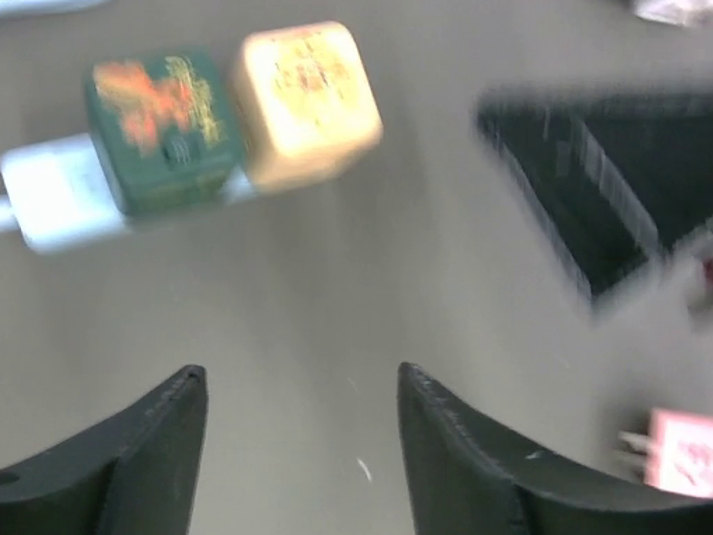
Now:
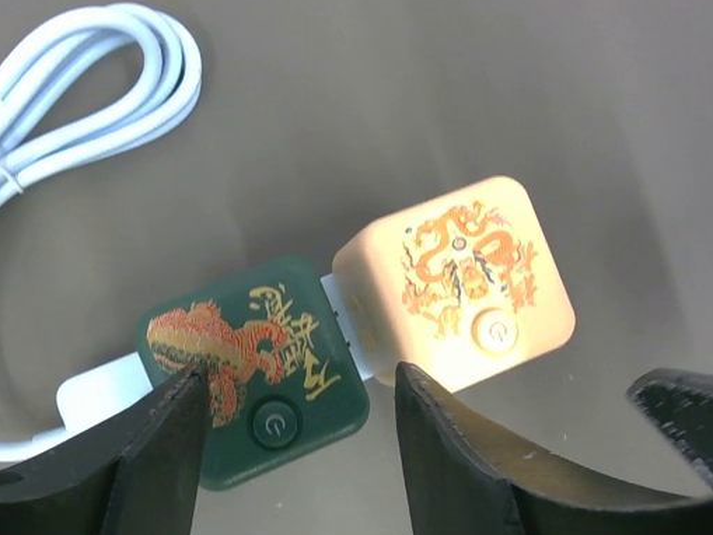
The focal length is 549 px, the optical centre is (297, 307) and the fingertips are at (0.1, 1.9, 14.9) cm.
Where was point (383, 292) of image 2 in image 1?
[257, 81]
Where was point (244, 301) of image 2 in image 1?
[161, 63]
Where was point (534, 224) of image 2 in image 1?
[355, 53]
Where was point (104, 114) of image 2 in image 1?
out of view
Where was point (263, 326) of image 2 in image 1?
[173, 81]
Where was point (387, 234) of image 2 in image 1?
[261, 44]
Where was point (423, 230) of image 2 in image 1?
[285, 46]
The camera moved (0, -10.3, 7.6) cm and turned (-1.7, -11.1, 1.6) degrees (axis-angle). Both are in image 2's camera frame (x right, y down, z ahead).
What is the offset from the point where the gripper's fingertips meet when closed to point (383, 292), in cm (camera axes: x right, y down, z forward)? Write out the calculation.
In image 1: (257, 81)
Lens distortion: small
Corrected for the turn = (257, 81) rotated by (1.7, 11.1, -1.6) degrees = (357, 61)
Parallax in y = 61 - 292 = -231 px
Pixels from centre = 61 - 307 = -246 px
Depth = (focal length * move down - pixels from centre * move ahead) / parallax = (549 * (-10.3) - (-246) * 7.6) / (-231) = (-5654.7 - (-1869.6)) / (-231) = -3785.1 / (-231) = 16.4 cm
Right of the camera = (x - centre x) * depth / focal length = (383 - 297) * 16.4 / 549 = 2.6 cm
Down from the camera = (y - centre y) * depth / focal length = (292 - 307) * 16.4 / 549 = -0.4 cm
From the fingertips = (right, down, depth) - fingertips = (2.6, -0.4, 16.4) - (0.1, 1.9, 14.9) = (2.5, -2.3, 1.5) cm
Would closing now pinch that exact spot? no
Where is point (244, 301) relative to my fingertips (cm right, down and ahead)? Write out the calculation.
In image 1: (161, 63)
Lens distortion: small
Corrected for the turn = (161, 63) rotated by (1.7, 11.1, -1.6) degrees = (262, 53)
Parallax in y = 53 - 301 = -248 px
Pixels from centre = 53 - 307 = -254 px
Depth = (focal length * move down - pixels from centre * move ahead) / parallax = (549 * (-10.3) - (-254) * 7.6) / (-248) = (-5654.7 - (-1930.4)) / (-248) = -3724.3 / (-248) = 15.0 cm
Right of the camera = (x - centre x) * depth / focal length = (244 - 297) * 15.0 / 549 = -1.4 cm
Down from the camera = (y - centre y) * depth / focal length = (301 - 307) * 15.0 / 549 = -0.2 cm
From the fingertips = (right, down, depth) - fingertips = (-1.4, -0.2, 15.0) - (0.1, 1.9, 14.9) = (-1.5, -2.1, 0.1) cm
Would closing now pinch that exact spot? no
